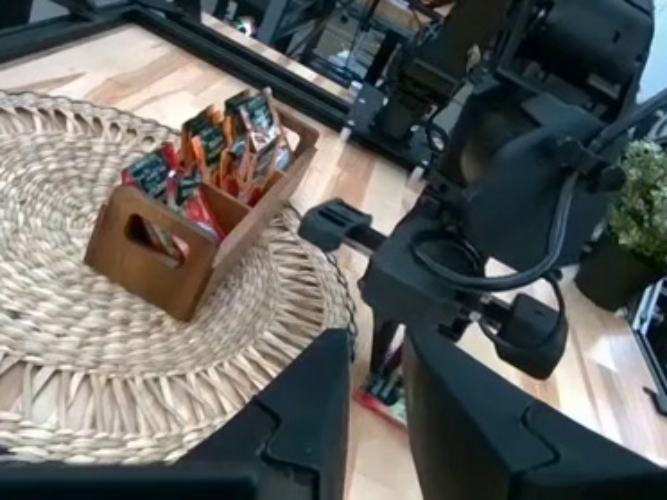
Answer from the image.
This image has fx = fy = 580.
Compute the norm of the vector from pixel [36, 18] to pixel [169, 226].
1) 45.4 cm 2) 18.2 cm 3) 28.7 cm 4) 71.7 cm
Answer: 1
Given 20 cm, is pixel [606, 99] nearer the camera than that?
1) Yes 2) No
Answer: 2
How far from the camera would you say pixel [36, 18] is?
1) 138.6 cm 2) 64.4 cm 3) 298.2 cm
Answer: 2
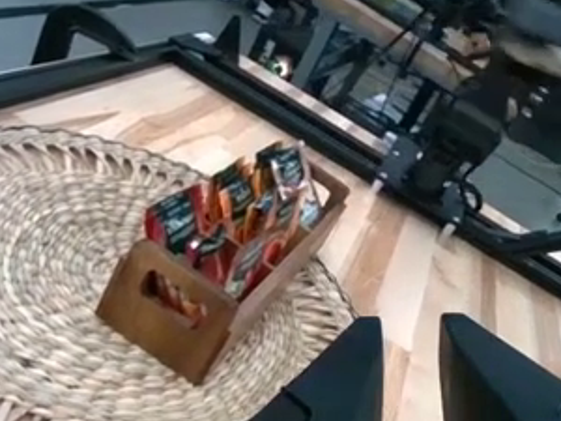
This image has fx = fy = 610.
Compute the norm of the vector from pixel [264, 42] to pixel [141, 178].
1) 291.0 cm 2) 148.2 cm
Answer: 1
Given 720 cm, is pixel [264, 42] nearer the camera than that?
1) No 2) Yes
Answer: 2
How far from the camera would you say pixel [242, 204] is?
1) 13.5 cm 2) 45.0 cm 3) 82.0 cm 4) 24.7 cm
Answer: 2
